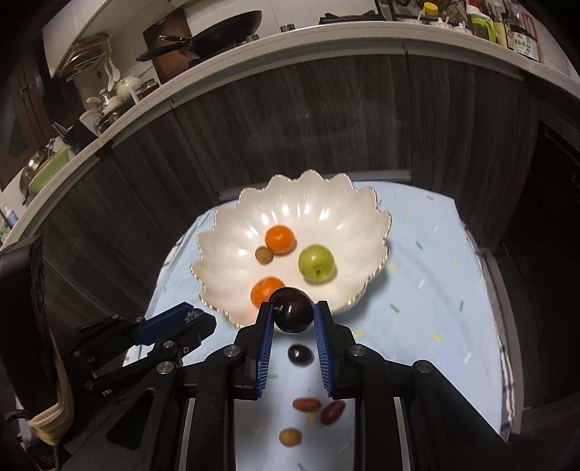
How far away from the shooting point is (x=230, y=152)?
556 mm

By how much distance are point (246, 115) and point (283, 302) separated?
1.674 ft

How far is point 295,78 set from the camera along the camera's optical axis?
38.2 centimetres

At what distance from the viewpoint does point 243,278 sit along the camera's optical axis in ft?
1.11

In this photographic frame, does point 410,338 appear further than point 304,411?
Yes

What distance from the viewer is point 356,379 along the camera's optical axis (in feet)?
0.22

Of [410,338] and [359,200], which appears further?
[359,200]

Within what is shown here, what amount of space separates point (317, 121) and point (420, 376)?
1.732ft

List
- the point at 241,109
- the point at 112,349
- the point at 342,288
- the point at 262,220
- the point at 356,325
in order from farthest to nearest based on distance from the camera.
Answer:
1. the point at 241,109
2. the point at 262,220
3. the point at 342,288
4. the point at 356,325
5. the point at 112,349

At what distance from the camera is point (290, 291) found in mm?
128

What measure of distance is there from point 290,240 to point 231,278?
10.9 centimetres

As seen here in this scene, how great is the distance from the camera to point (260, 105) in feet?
1.46

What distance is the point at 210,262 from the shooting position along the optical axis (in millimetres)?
328

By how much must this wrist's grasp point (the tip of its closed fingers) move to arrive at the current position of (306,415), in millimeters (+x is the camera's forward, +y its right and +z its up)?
(68, 14, -145)

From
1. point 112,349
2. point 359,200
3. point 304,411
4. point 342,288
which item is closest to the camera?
point 112,349

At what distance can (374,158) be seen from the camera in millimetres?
508

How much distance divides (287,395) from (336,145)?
522mm

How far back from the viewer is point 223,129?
501 mm

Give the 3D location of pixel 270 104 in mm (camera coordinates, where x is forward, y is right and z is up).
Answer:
(439, -52, 337)

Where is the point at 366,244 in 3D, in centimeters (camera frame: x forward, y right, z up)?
(30.0, 10.2, 0.8)

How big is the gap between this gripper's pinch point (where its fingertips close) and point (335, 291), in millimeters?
163

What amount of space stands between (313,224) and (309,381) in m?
0.25

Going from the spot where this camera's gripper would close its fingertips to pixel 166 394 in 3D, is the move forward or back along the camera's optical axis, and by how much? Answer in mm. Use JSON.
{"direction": "back", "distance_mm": 78}

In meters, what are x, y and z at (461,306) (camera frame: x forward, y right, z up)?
(0.218, 0.213, -0.072)

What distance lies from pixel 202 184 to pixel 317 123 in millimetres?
405

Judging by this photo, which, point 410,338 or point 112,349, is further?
point 410,338

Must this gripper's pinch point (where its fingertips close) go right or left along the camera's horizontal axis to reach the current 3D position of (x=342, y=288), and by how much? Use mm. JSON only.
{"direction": "right", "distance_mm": 61}
